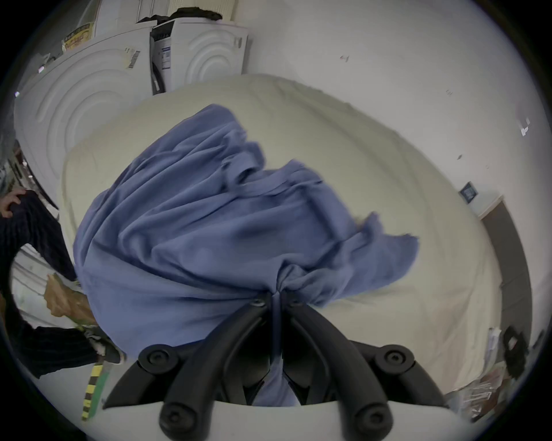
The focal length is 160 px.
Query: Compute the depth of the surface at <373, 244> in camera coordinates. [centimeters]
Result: About 15.8 cm from the camera.
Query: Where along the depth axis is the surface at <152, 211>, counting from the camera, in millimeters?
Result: 142 mm from the camera.
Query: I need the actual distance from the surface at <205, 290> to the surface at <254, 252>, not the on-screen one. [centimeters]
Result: I get 5.4 cm.
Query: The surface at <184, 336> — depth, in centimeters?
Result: Roughly 10.2 cm from the viewpoint.
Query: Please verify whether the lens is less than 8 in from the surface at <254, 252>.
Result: yep
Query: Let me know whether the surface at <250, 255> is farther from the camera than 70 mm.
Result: yep
